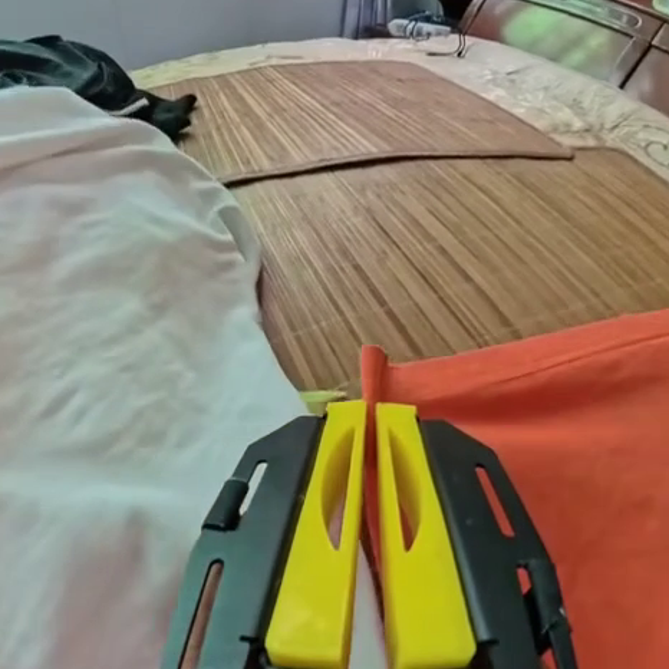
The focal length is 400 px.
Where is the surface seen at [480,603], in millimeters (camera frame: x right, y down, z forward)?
(26, 47, 58)

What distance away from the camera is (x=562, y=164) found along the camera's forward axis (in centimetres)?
56.0

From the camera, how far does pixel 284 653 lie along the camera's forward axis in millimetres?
52

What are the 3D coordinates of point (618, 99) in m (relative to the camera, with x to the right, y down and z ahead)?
(0.634, -0.586, 0.733)

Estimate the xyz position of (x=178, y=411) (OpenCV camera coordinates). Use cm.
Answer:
(-7.5, 3.4, 18.4)

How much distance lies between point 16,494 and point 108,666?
0.218ft

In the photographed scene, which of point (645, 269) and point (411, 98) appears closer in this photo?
point (645, 269)

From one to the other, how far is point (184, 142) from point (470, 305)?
0.474 metres

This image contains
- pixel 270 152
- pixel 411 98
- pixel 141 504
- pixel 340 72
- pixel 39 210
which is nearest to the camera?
pixel 141 504

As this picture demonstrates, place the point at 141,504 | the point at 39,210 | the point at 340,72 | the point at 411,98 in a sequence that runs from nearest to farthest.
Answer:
the point at 141,504, the point at 39,210, the point at 411,98, the point at 340,72

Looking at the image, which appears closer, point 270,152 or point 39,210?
point 39,210

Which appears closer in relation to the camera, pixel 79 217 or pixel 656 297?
pixel 79 217

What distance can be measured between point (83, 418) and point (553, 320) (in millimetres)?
341

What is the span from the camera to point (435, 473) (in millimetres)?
89

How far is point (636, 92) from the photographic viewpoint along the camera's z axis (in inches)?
28.94

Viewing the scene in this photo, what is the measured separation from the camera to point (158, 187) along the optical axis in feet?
0.938

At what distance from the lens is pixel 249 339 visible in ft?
0.823

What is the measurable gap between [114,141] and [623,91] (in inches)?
43.08

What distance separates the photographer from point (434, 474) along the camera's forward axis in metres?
0.089

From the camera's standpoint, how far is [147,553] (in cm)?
12.2

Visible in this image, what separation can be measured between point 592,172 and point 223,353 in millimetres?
640

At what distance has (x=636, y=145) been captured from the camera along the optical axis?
65.9 centimetres

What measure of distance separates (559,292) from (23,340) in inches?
15.66
